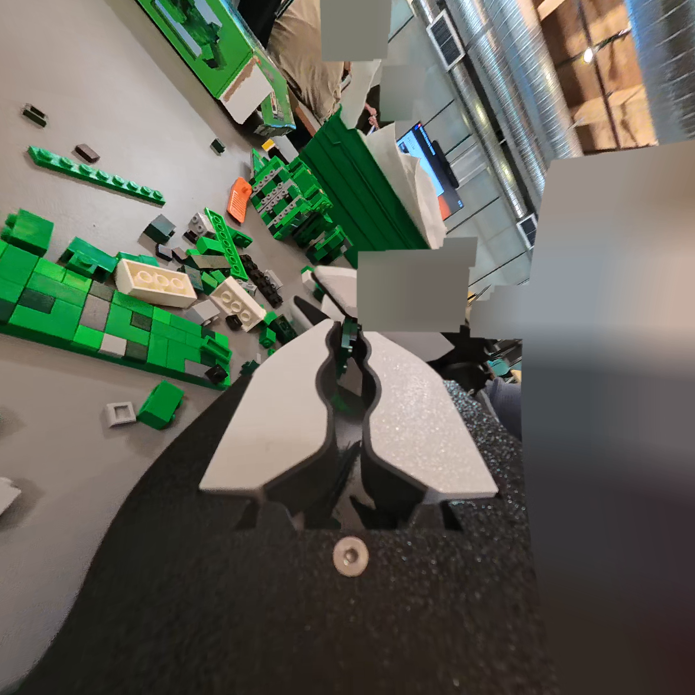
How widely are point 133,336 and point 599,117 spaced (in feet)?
17.287

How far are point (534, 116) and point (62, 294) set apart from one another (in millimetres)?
5377

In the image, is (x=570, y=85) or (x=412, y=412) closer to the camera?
(x=412, y=412)

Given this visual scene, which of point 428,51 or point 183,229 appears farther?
point 428,51

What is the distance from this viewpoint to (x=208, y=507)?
2.37 inches

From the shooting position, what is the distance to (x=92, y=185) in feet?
0.512

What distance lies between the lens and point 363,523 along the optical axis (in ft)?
0.577

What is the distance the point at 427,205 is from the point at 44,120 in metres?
0.437

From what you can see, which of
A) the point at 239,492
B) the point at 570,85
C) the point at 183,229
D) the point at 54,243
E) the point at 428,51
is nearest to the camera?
the point at 239,492

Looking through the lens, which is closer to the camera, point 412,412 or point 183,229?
point 412,412

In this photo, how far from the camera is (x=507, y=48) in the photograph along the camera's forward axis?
3.568m

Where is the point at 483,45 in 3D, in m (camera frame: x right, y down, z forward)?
(1.732, -3.859, 3.853)

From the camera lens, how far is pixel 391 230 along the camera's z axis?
0.507 m

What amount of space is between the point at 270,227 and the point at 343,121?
236 mm

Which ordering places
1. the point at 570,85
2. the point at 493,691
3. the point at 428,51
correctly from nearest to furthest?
1. the point at 493,691
2. the point at 570,85
3. the point at 428,51

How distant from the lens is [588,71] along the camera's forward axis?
11.326ft

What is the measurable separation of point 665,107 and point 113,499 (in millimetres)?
3405

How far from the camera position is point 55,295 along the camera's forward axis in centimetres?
10.8

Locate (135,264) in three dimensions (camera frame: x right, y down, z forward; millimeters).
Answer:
(-98, -38, 138)

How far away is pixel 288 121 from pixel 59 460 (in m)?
0.609

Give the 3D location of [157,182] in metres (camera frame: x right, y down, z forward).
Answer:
(-0.129, -0.112, 0.204)

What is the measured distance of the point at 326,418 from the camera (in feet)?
0.263

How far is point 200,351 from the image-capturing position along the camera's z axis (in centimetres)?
14.9
